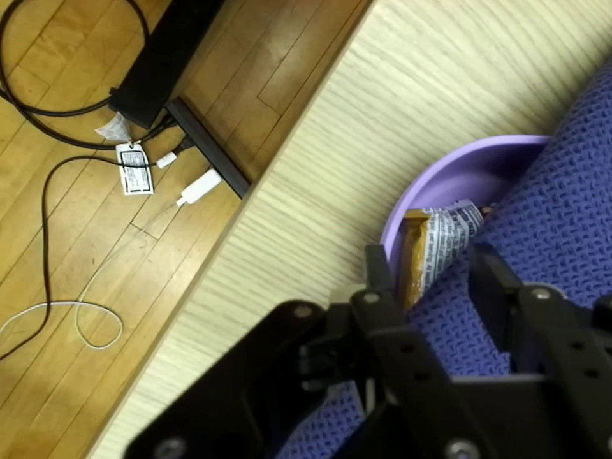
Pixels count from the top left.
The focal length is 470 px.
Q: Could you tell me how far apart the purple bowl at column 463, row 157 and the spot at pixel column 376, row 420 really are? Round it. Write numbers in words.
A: Fourteen centimetres
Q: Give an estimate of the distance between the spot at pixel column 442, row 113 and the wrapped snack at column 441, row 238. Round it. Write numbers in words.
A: Six centimetres
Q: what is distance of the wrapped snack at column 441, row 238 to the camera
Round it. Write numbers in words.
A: Twenty centimetres
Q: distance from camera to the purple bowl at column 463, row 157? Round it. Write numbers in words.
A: Nineteen centimetres
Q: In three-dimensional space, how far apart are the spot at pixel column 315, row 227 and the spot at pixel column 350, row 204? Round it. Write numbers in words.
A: Two centimetres
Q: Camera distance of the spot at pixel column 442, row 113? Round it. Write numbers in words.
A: Twenty-two centimetres
